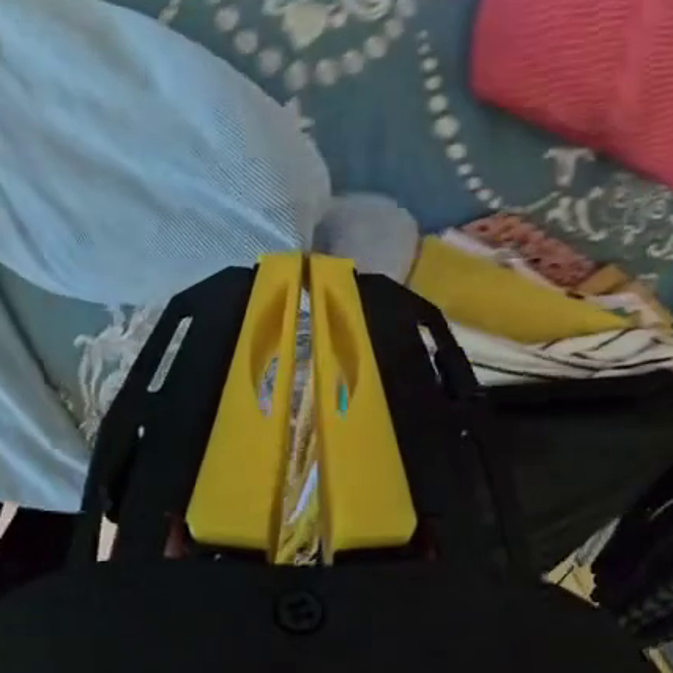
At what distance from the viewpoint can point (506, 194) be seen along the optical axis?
414mm

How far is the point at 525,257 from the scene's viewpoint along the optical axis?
0.443m

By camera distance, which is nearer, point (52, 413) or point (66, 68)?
point (66, 68)

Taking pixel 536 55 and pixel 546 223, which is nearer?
pixel 536 55

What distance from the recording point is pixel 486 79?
12.81 inches

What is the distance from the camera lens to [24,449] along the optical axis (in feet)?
1.568

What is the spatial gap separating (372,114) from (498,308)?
0.214m

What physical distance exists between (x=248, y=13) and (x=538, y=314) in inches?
14.91

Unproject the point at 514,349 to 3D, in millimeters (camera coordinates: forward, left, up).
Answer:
(399, -166, -14)

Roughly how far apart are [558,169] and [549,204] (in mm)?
38

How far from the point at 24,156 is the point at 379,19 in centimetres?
33.5

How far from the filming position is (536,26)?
273 mm

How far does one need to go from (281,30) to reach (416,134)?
0.151 m

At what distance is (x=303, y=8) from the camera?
0.299m

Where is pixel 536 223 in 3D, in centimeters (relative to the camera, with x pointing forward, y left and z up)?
(43.5, -21.4, 11.5)

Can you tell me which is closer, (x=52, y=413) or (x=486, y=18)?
(x=486, y=18)

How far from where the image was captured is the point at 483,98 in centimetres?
34.7

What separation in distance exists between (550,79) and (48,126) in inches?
16.77

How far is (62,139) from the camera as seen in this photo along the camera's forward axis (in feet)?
1.002

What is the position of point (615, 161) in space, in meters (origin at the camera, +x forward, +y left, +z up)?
(0.412, -0.313, 0.182)

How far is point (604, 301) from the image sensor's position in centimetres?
43.8
